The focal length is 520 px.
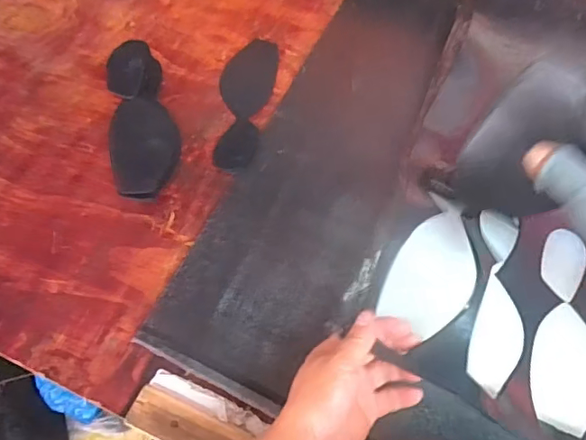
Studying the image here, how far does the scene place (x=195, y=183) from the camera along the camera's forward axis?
53.4 centimetres

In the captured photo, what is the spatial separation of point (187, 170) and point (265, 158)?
8.3 cm

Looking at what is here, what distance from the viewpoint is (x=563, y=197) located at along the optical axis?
1.120ft

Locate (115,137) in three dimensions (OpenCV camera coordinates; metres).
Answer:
(-0.180, -0.084, 0.525)

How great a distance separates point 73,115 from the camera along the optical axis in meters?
0.567

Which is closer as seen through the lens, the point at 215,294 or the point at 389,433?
the point at 389,433

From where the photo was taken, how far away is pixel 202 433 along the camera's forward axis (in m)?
0.399

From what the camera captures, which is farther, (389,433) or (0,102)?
(0,102)

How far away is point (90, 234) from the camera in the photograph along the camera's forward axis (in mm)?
498

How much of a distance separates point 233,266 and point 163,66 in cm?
27.5

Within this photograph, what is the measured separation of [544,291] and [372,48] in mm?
347

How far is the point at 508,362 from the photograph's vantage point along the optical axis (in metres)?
0.424

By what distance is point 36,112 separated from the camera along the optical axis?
565mm

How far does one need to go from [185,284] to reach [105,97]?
24.9cm

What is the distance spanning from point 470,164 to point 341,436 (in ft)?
0.736

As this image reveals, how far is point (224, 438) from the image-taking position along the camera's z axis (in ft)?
1.306

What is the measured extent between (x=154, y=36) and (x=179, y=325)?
369 mm

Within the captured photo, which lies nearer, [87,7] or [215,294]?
[215,294]

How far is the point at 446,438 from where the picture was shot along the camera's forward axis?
0.421 metres

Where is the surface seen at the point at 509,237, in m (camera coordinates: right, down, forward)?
(0.195, 0.016, 0.467)

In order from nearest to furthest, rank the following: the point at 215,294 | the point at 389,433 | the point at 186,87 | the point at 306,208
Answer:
the point at 389,433
the point at 215,294
the point at 306,208
the point at 186,87

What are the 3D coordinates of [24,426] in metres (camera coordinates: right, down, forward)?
(-0.542, 0.417, 1.047)

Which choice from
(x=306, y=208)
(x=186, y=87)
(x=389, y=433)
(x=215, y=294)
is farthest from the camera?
(x=186, y=87)
